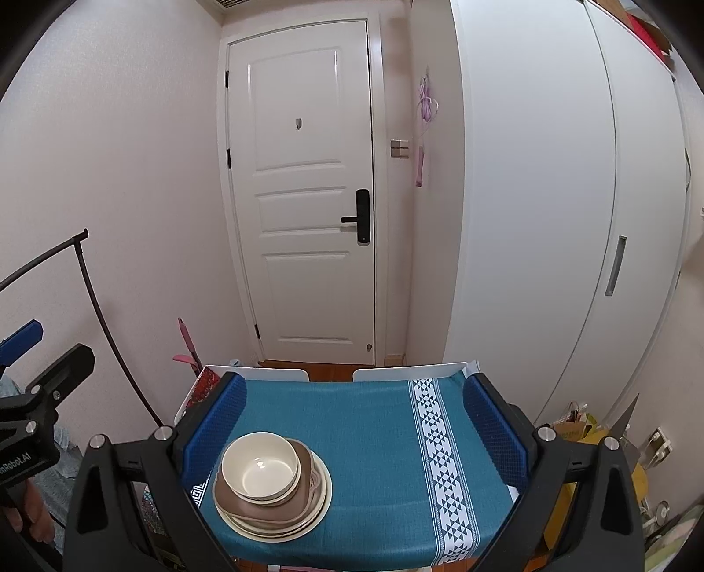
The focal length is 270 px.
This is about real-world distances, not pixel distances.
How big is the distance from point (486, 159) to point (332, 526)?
75.0cm

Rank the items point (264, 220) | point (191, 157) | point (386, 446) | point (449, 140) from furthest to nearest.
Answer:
point (264, 220) > point (191, 157) > point (449, 140) > point (386, 446)

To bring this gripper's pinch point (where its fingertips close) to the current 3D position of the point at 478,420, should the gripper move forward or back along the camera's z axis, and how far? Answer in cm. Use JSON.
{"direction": "back", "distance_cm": 3.8}

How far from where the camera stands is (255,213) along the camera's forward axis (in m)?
1.326

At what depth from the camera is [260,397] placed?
55.6 centimetres

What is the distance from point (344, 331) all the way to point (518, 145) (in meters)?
1.336

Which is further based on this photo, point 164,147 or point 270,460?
point 164,147

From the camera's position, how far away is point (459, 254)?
1.949ft

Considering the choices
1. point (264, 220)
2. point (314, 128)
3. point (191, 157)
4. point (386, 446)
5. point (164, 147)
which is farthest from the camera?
point (264, 220)

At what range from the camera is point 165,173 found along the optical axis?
2.618ft

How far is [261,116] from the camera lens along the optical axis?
3.624ft

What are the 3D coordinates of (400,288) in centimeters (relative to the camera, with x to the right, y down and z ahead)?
(27.1, -3.7, 146.3)

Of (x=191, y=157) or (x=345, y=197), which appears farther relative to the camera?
(x=345, y=197)

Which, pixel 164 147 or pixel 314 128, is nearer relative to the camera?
pixel 164 147

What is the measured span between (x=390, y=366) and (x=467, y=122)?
4.859ft

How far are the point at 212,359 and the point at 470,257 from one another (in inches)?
47.57

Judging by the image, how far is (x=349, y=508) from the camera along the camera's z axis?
32.5 centimetres

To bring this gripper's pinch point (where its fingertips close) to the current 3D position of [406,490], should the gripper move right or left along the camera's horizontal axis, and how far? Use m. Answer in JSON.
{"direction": "right", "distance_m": 0.089}

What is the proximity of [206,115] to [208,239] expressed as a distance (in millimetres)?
645

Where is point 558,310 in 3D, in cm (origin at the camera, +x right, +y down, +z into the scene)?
(61.0, 4.5, 62.2)

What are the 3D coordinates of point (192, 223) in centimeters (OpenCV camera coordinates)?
(-70.4, -32.1, 103.4)

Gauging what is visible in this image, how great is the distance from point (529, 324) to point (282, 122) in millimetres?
1358

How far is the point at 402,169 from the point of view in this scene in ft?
3.954

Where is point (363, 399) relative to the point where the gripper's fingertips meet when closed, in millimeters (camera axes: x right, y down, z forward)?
(26, 184, 418)

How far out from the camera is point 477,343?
0.693m

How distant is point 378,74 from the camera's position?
100.1cm

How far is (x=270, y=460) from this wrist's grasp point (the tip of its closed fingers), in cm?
34.5
